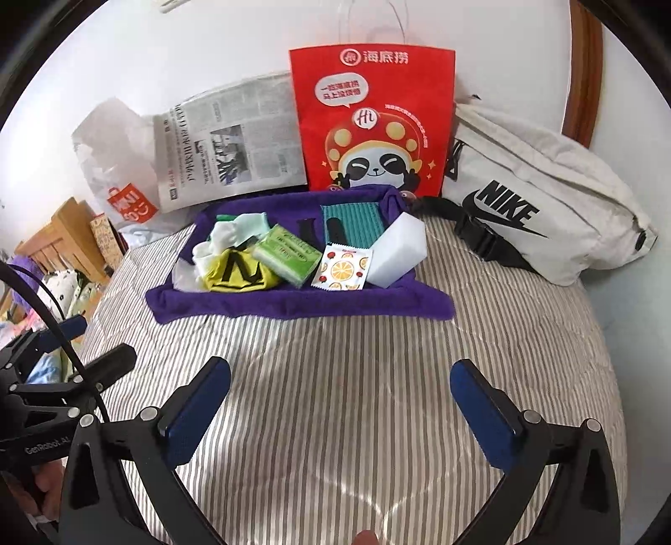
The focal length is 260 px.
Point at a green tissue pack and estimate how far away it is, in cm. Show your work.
Position in the image: (289, 254)
Edges: (260, 239), (313, 272)
Apparent span = √((313 - 260)² + (272 - 239)²) = 62 px
Physical span ≈ 7.8 cm
Distance = focal length × physical span / apparent span = 260 × 7.8 / 62 = 32.7 cm
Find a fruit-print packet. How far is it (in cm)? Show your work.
Position in the image: (343, 268)
Edges: (319, 265), (367, 272)
Apparent span = √((367 - 319)² + (272 - 265)²) = 49 px
Physical span ≈ 6.2 cm
Distance = focal length × physical span / apparent span = 260 × 6.2 / 49 = 32.9 cm
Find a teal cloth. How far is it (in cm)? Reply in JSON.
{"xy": [355, 225], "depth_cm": 36.6}
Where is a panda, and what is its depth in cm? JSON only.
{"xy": [374, 121], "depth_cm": 31.9}
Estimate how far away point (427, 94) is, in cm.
27.3
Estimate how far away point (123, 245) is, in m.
0.58
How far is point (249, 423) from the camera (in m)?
0.23
